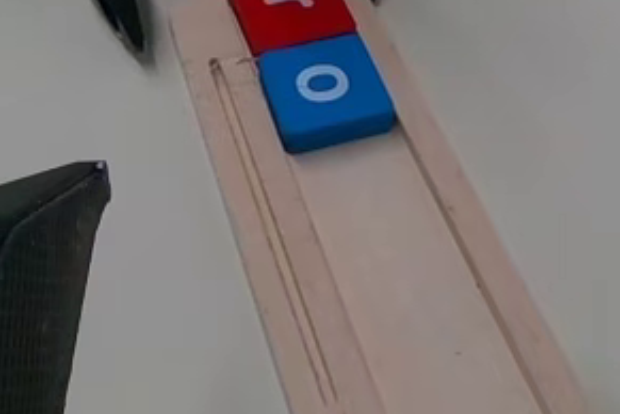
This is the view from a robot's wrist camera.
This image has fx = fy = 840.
### What is the distance between the camera and the pale wooden tray in millimetres?
179

### The blue block less wide than 50 millimetres?
yes

